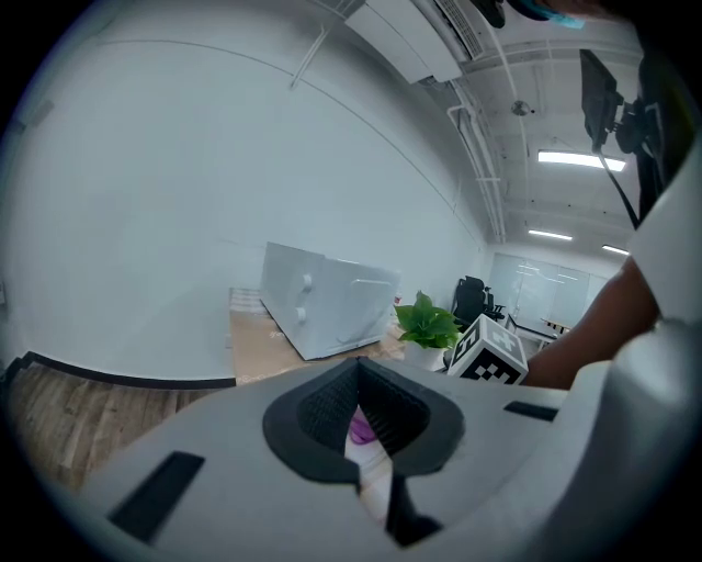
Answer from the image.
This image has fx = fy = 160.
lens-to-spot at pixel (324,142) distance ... 0.91 metres.
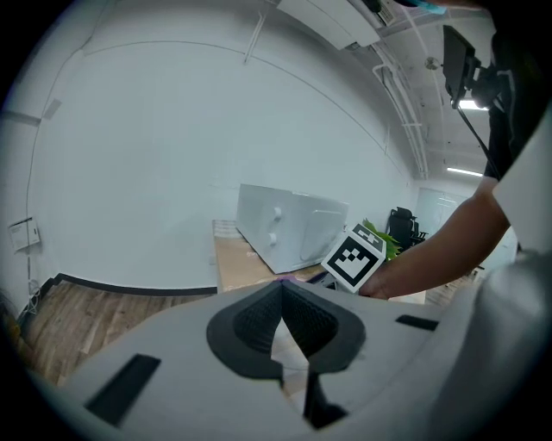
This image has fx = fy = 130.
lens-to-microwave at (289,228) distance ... 0.34 metres.
